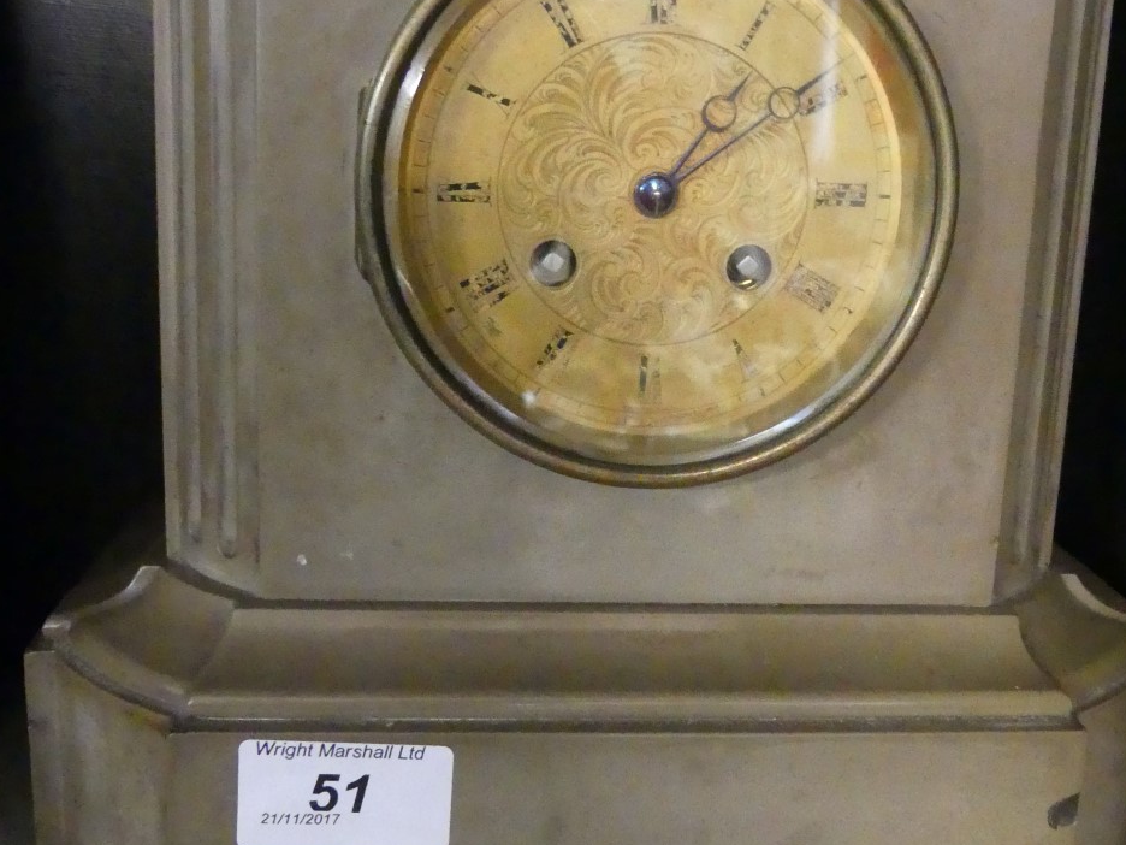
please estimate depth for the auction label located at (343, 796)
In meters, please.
Somewhere near 0.314 meters.
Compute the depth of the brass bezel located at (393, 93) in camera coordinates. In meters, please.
It's roughly 0.313 meters from the lens.
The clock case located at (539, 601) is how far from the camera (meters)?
The clock case located at (539, 601) sits about 0.334 meters away.
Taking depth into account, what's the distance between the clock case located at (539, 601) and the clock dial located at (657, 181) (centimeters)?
Roughly 8.6 centimeters in a straight line.
